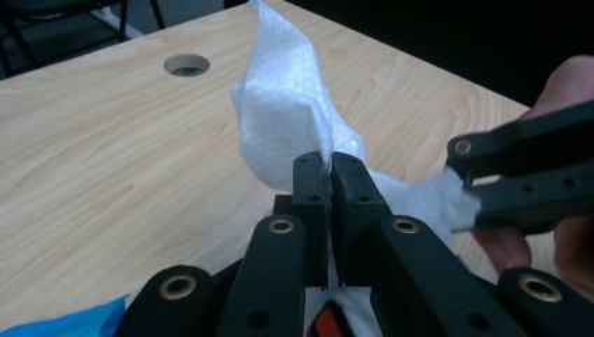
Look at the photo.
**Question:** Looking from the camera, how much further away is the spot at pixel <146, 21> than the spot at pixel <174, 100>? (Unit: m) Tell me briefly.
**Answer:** by 1.257 metres

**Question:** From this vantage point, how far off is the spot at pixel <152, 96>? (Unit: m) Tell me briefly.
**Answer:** 0.299 metres or so.

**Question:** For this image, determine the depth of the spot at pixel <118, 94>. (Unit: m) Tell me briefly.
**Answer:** 0.294 metres.

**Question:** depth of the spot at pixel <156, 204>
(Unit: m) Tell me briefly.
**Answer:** 0.219 metres, roughly.

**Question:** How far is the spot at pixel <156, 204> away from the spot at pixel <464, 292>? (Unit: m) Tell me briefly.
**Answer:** The distance is about 0.213 metres.

